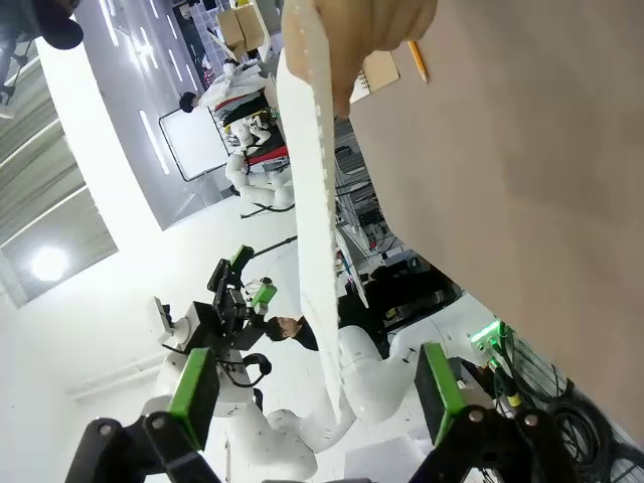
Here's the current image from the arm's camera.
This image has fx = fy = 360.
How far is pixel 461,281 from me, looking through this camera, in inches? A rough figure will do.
22 in
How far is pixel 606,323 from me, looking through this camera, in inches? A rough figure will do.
9 in
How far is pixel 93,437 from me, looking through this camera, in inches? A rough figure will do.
3 in
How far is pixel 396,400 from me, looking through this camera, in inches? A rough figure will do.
29 in
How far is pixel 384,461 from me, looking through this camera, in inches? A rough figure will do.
45 in
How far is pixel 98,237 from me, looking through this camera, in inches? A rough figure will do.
144 in
